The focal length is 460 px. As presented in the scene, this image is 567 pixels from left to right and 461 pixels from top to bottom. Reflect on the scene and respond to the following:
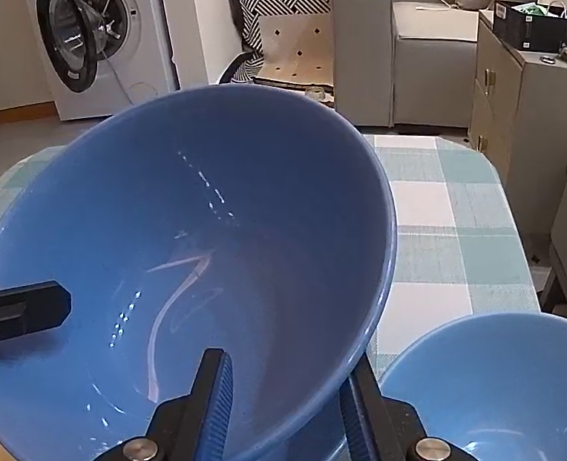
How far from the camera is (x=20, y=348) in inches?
6.07

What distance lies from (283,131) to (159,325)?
103 mm

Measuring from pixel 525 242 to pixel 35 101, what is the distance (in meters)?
2.150

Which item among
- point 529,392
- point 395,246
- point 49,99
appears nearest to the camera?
point 395,246

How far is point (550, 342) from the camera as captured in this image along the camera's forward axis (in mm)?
210

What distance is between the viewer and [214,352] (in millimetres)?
113

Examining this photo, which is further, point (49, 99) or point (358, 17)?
point (49, 99)

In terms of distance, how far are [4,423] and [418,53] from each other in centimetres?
135.5

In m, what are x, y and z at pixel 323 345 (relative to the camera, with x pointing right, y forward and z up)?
(0.013, 0.150, -0.039)

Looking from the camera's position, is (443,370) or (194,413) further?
(443,370)

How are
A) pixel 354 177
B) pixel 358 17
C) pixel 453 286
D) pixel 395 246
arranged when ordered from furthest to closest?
pixel 358 17, pixel 453 286, pixel 354 177, pixel 395 246

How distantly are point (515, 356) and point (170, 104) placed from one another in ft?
0.717

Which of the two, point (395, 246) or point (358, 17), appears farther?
point (358, 17)

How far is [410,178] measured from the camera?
1.557 ft

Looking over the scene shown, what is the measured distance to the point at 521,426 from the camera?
0.217 m

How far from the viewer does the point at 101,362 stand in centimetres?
18.0

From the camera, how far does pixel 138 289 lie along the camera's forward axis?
20.8cm

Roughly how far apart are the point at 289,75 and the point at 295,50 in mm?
202

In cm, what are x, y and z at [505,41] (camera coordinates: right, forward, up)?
(41.6, 73.0, 36.1)

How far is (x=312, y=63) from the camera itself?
6.648 ft

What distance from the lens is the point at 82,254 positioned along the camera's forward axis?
7.73 inches

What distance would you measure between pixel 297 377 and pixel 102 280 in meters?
0.106

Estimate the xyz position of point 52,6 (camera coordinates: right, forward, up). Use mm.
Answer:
(-901, 1456, 889)
